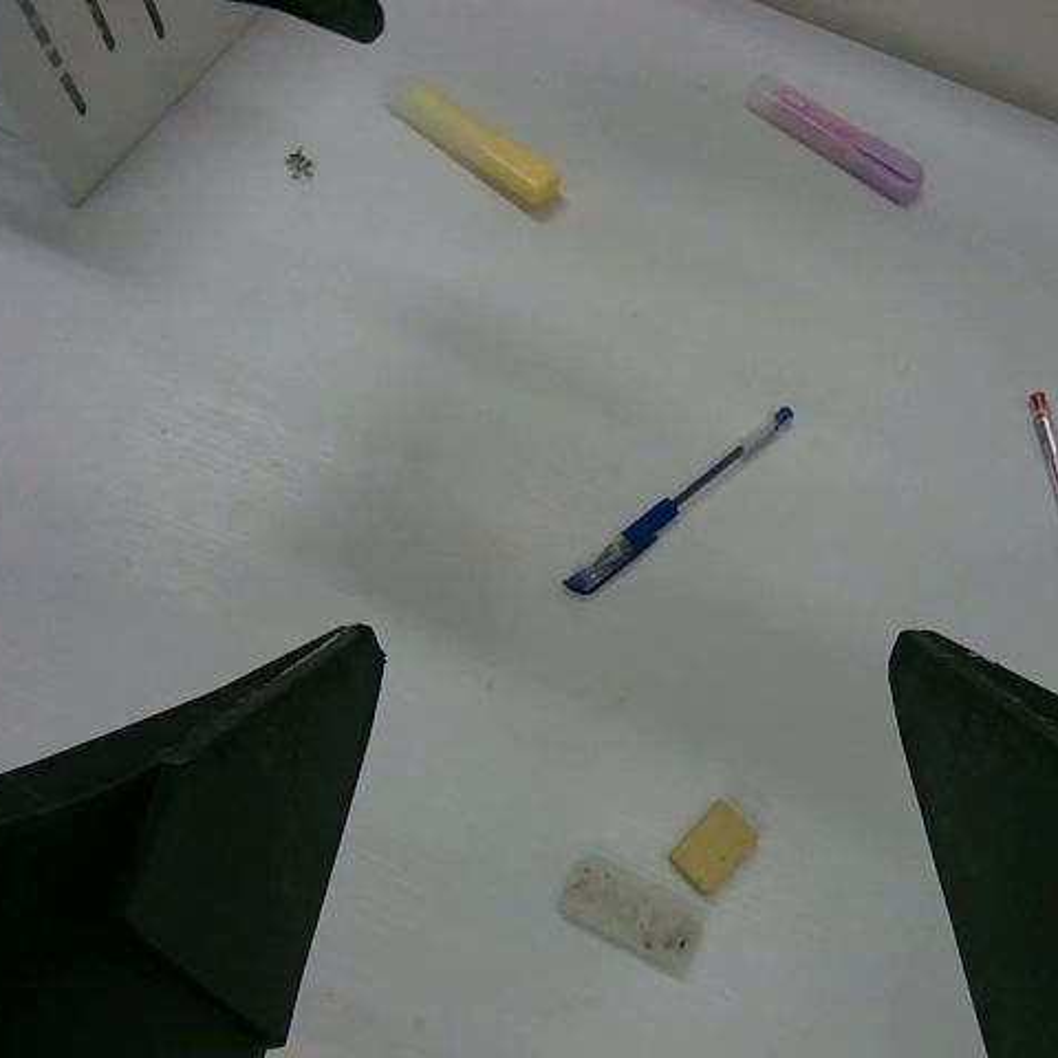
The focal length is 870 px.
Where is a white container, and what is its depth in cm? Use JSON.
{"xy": [71, 78], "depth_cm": 40.1}
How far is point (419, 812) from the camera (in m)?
0.352
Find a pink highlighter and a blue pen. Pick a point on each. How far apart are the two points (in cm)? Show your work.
Pink highlighter: pixel (889, 170), depth ≈ 50.4 cm
Blue pen: pixel (624, 549), depth ≈ 40.1 cm
Gap across the image ≈ 26.7 cm
Depth gap = 50.4 - 40.1 = 10.3 cm
Total distance = √(gap across the image² + depth gap²) = √(26.7² + 10.3²) = 28.6 cm
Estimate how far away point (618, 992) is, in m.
0.337
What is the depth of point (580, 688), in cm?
37.9
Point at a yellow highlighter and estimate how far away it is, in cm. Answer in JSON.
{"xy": [501, 159], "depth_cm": 46.4}
